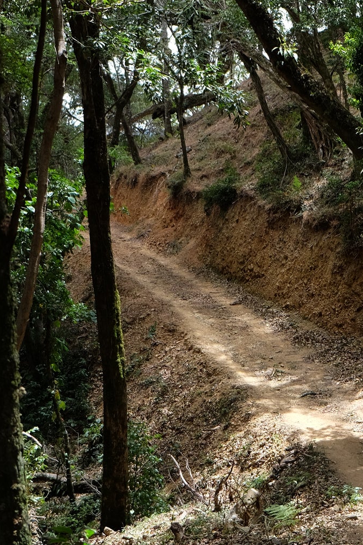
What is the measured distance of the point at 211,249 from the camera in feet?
85.1

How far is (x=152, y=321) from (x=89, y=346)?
2715 mm

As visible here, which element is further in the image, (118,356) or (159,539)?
(118,356)

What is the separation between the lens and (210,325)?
20403mm

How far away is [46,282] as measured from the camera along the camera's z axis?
42.2 ft

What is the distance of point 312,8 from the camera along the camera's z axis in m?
19.4

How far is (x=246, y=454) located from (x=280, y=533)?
4384 millimetres

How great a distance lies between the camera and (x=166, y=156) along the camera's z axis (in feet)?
116

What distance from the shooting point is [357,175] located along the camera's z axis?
57.8ft

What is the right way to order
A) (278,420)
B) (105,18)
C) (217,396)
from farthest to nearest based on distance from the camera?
1. (217,396)
2. (278,420)
3. (105,18)

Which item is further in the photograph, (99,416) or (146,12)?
(99,416)

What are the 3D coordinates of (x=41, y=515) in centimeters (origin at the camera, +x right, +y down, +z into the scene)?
(-174, 304, 869)

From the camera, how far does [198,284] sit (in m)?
24.7

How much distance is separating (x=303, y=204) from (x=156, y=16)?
33.5 feet

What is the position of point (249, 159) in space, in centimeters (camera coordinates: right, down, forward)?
(274, -444, 2757)

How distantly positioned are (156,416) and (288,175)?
33.8ft

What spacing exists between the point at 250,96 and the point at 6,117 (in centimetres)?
1608

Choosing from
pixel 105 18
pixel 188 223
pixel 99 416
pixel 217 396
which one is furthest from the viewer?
pixel 188 223

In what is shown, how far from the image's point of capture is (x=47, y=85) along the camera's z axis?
76.2ft

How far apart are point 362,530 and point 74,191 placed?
24.9ft

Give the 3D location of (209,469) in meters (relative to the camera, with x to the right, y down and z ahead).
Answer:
(0.54, 3.82, 13.15)

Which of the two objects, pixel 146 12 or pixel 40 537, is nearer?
pixel 40 537

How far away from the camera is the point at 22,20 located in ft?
34.1
